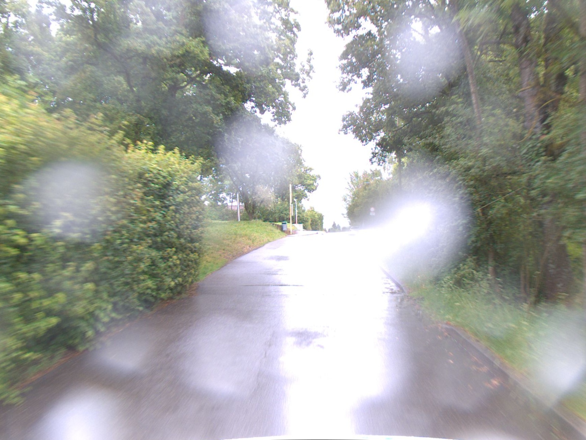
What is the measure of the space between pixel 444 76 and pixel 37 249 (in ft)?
44.3

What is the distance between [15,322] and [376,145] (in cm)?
1561

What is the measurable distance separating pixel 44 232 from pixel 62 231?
352 mm

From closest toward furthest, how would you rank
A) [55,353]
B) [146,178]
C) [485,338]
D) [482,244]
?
[55,353] → [485,338] → [146,178] → [482,244]

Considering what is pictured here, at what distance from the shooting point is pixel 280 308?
9872mm

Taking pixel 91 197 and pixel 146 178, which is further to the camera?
pixel 146 178

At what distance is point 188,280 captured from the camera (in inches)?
475

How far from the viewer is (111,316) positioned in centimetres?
701

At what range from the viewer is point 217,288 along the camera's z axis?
12.5 metres

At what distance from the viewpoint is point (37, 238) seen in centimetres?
552

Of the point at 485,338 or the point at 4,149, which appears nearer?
the point at 4,149

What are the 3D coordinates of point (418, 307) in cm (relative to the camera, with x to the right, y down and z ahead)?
(219, 145, 1027)

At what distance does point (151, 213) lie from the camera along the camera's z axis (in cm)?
905

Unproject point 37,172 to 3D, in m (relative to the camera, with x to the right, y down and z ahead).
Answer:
(-2.33, -0.41, 5.51)

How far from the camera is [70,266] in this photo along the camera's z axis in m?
6.67

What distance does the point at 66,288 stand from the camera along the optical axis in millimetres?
5804

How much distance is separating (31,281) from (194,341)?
2.40 m

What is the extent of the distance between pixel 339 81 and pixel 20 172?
13.6 m

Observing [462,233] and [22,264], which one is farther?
[462,233]

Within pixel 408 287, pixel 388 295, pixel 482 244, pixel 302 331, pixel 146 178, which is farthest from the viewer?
pixel 408 287

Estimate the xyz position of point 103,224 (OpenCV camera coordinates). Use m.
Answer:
(-2.24, 0.05, 7.07)

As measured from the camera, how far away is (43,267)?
562 cm

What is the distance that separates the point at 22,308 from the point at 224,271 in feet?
36.0
